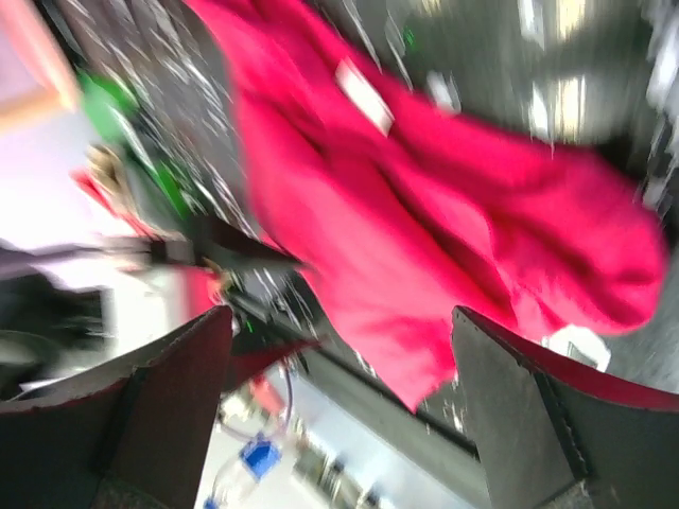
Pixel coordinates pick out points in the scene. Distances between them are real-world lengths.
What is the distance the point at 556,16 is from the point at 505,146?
0.150ft

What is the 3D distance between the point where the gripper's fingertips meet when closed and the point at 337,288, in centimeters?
13.6

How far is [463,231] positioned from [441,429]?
0.895 ft

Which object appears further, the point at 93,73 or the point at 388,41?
the point at 93,73

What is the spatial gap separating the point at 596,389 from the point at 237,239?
24.7 cm

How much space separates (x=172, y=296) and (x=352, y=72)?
0.129m

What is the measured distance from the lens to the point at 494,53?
14.4cm

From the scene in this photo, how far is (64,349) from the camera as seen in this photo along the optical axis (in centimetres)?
24.2

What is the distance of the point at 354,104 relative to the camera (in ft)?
0.640

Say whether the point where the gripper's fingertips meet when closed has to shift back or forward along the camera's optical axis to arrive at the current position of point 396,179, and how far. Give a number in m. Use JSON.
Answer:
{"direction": "forward", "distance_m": 0.051}

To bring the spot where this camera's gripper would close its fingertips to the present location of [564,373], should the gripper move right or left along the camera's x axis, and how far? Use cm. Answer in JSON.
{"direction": "right", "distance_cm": 4.7}

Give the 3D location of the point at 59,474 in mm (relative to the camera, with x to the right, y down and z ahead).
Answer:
(-42, 32, 61)

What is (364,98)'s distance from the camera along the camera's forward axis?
189 mm

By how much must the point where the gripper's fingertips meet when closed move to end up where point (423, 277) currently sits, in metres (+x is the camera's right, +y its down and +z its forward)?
(0.042, -0.010, 0.061)

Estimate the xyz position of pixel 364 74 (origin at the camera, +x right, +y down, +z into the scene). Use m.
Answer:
(0.009, -0.082, 0.184)

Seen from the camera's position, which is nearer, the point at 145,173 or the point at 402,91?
the point at 402,91

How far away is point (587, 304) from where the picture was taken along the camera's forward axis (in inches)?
5.88

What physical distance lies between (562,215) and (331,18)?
130mm

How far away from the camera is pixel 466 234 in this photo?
7.26 inches

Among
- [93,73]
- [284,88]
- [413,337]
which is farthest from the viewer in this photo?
[93,73]

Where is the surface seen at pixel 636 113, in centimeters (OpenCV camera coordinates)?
(8.9, -4.4, 12.5)

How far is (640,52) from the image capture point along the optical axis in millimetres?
115

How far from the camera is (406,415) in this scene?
0.428 meters

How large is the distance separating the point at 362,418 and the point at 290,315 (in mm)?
173

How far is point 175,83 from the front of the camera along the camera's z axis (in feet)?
1.124

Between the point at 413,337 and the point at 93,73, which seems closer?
the point at 413,337

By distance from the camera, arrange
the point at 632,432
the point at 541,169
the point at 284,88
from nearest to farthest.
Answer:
the point at 632,432 → the point at 541,169 → the point at 284,88
